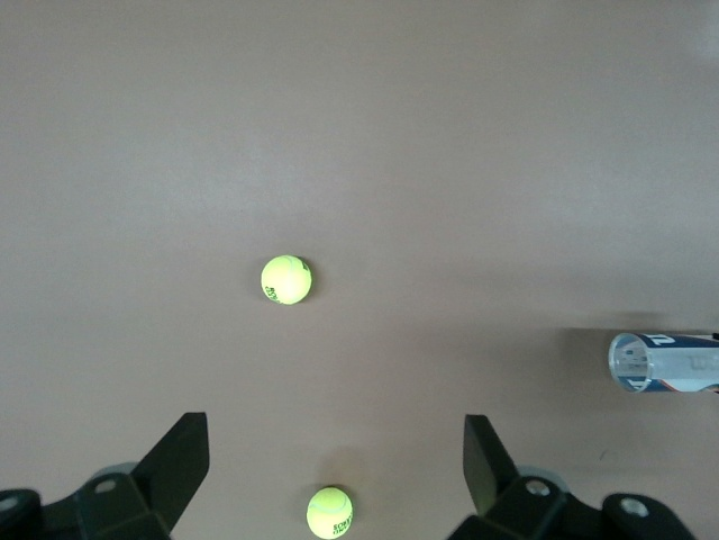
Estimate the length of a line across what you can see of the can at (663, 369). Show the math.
Real size ~ 7.5 cm
Edge pixels: (663, 334), (663, 390)
Apparent size = 390 - 334 = 56 px
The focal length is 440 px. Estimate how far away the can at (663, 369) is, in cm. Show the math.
Distance from the camera = focal length * real size / apparent size = 440 * 7.5 / 56 = 58.9 cm
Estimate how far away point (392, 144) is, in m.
0.609
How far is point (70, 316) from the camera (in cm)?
65.1
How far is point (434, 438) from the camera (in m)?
0.664
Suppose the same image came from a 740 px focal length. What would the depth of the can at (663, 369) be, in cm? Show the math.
Distance from the camera = focal length * real size / apparent size = 740 * 7.5 / 56 = 99.1 cm
